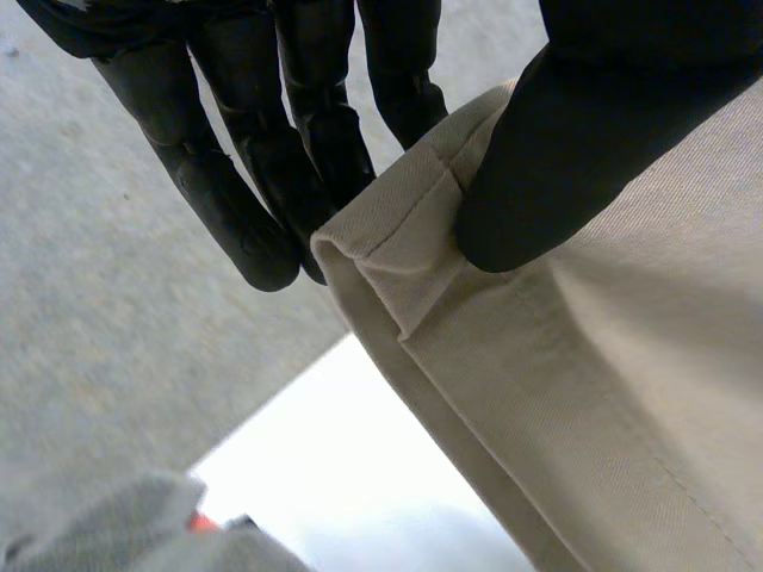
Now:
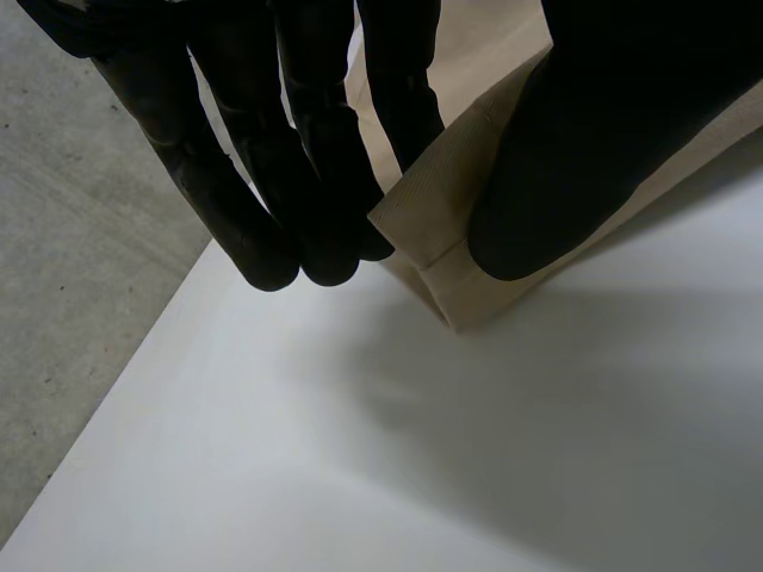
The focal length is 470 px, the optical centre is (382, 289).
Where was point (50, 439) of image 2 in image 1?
[236, 411]
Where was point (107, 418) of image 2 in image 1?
[277, 415]
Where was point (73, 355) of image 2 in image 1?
[267, 362]
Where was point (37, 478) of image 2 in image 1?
[220, 433]
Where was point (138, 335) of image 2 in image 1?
[308, 362]
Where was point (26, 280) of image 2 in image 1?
[262, 306]
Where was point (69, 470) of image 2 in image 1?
[245, 439]
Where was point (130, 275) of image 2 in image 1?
[318, 321]
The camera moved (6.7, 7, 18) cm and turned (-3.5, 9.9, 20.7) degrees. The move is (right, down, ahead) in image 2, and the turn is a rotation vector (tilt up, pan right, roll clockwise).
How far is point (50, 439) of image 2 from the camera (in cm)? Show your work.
In image 1: (236, 411)
Lens distortion: small
Without the rotation = (236, 411) rotated by (3.5, -9.9, -20.7) degrees = (198, 448)
Parallax in x = 198 - 50 = 148 px
Pixels from centre = 198 - 382 = -184 px
Depth = (focal length * move right - pixels from centre * move ahead) / parallax = (470 * 6.7 - (-184) * 18) / 148 = (3149 - (-3312)) / 148 = 6461 / 148 = 43.7 cm
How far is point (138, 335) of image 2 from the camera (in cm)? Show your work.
In image 1: (308, 362)
Lens distortion: small
Without the rotation = (308, 362) rotated by (3.5, -9.9, -20.7) degrees = (251, 372)
Parallax in x = 251 - 138 = 113 px
Pixels from centre = 251 - 382 = -131 px
Depth = (focal length * move right - pixels from centre * move ahead) / parallax = (470 * 6.7 - (-131) * 18) / 113 = (3149 - (-2358)) / 113 = 5507 / 113 = 48.7 cm
